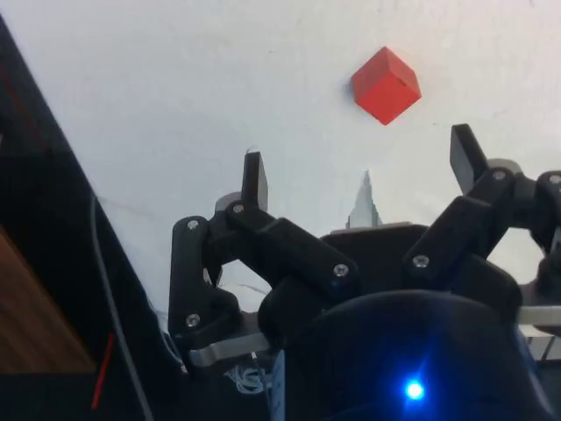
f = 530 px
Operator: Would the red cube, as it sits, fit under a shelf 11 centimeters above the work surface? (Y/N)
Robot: Y
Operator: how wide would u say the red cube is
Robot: about 6.5 centimeters
